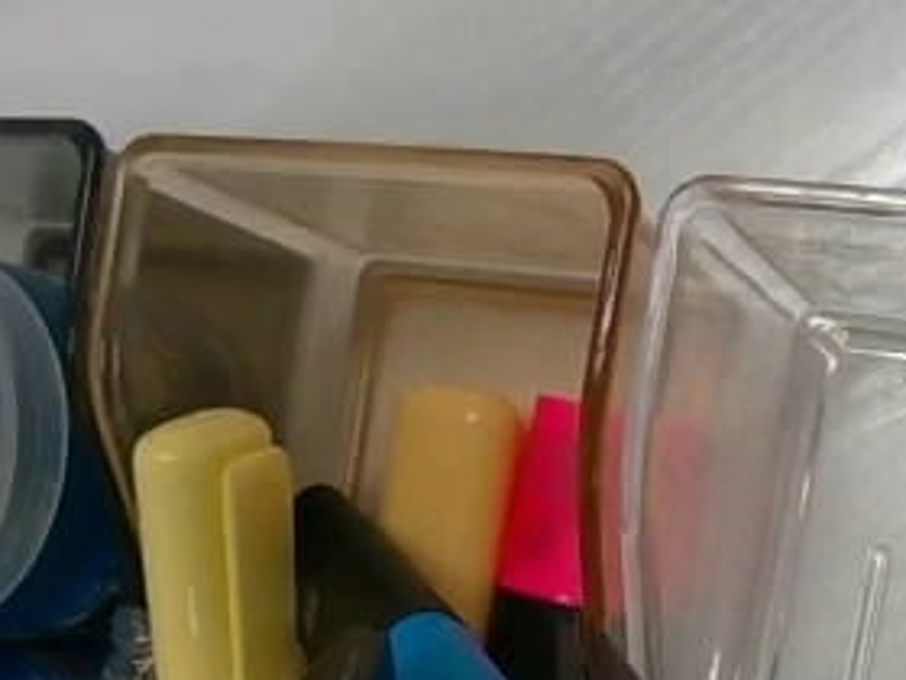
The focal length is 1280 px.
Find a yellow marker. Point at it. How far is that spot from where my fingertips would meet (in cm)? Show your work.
Where the fingertips would meet: pixel (475, 657), depth ≈ 14.9 cm
Yellow marker: pixel (454, 451), depth ≈ 20.9 cm
Forward = object depth - fingertip depth = 20.9 - 14.9 = 6.0 cm
Right of the fingertips ≈ -0.6 cm
Down from the fingertips ≈ -2.6 cm
Straight-line distance = √(forward² + right² + down²) = √(6.0² + (-0.6)² + (-2.6)²) = 6.6 cm
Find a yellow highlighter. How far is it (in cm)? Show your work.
Location: (208, 467)
Edge pixels: (145, 597), (293, 581)
Size in pixels = √((293 - 145)² + (597 - 581)²) = 149 px
Real size ≈ 2.2 cm
Depth = focal length · real size / size in pixels = 1280 · 2.2 / 149 = 18.9 cm
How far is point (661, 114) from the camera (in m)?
0.220
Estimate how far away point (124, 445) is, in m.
0.191
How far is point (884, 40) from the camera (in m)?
0.206
